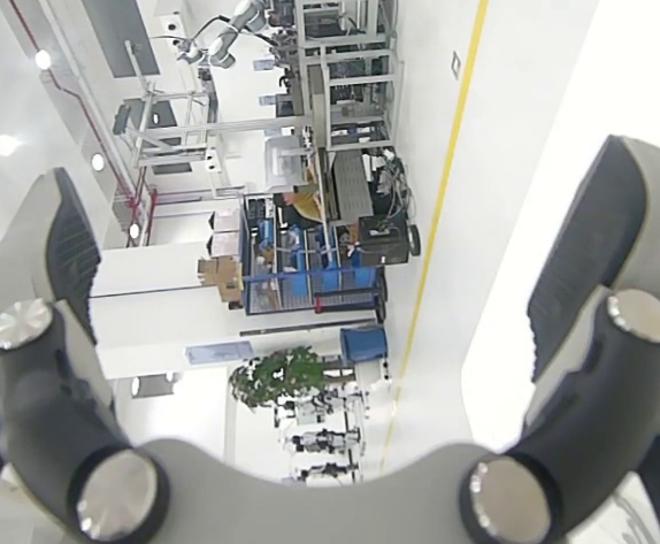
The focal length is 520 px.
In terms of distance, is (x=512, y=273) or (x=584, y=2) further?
(x=584, y=2)

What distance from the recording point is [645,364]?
79 millimetres

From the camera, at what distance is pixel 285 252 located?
18.537ft

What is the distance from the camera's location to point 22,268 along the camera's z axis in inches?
3.74

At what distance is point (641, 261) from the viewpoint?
0.09m

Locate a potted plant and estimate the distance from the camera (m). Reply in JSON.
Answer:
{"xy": [276, 372], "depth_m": 6.443}

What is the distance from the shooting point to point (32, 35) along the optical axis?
19.921 feet

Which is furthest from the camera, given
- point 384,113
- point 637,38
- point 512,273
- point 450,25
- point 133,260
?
point 133,260

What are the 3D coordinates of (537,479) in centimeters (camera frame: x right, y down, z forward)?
(2.4, 2.3, 6.9)

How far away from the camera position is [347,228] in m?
4.61

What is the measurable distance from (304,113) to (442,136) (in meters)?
1.63

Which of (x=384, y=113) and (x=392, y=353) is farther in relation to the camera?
(x=392, y=353)

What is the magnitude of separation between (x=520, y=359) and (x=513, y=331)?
0.03 meters

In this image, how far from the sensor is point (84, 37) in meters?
6.59

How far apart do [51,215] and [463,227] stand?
301.6cm

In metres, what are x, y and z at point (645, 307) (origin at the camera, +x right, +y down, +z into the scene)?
(0.048, 0.004, 0.082)

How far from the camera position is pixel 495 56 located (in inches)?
84.74

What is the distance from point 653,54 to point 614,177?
0.28 metres
